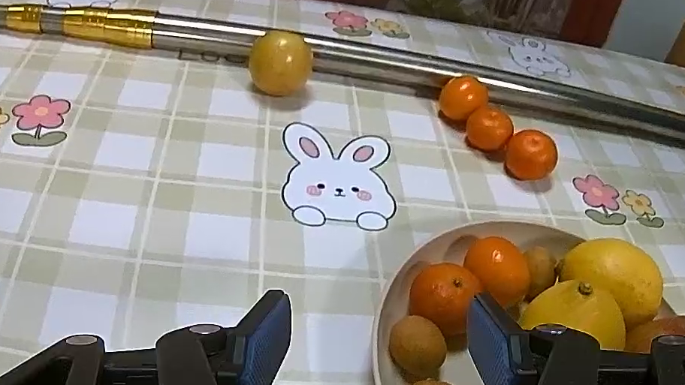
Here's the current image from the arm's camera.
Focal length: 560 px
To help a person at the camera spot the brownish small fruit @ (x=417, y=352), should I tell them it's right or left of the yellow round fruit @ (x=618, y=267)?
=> left
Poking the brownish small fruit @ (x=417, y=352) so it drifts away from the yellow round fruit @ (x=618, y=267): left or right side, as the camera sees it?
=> right
